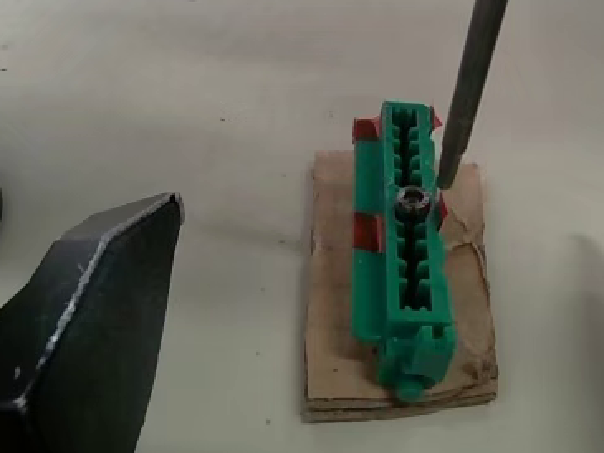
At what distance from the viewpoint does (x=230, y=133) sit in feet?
0.407

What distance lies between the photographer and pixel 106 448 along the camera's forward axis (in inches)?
2.60

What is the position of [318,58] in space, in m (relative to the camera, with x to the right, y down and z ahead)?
(0.004, -0.036, 0.137)

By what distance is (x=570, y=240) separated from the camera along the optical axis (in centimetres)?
10.6

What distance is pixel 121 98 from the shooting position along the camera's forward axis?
13.0cm

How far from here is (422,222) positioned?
9.0cm

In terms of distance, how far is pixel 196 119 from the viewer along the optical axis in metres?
0.126

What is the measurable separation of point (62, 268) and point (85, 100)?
7.3cm

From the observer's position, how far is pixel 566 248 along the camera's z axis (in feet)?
0.344

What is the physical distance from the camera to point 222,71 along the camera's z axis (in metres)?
0.135

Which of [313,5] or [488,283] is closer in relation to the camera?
[488,283]

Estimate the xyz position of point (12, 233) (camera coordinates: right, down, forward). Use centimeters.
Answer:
(-4.7, 0.1, 10.9)

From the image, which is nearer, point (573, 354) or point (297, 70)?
point (573, 354)

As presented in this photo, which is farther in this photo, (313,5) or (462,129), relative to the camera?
(313,5)

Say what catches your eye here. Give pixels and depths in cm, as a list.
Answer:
- green block (404, 245): 9.0 cm

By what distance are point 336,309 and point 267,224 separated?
0.022m

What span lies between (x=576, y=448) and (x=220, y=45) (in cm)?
10.3
